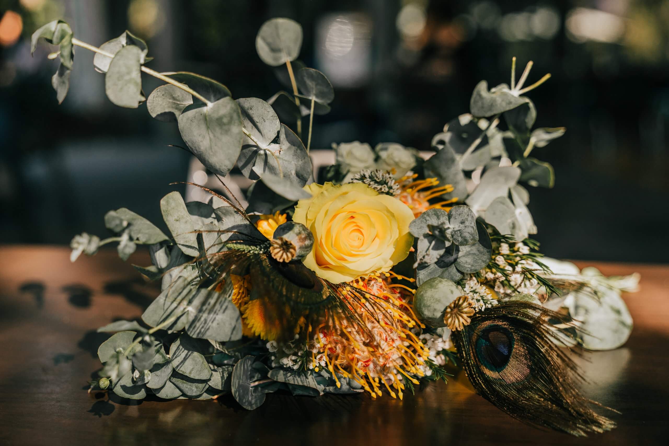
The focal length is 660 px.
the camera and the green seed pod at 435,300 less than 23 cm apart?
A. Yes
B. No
B
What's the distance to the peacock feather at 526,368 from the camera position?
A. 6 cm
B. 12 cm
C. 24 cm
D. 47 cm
D
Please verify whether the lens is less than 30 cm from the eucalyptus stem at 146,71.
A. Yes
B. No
B
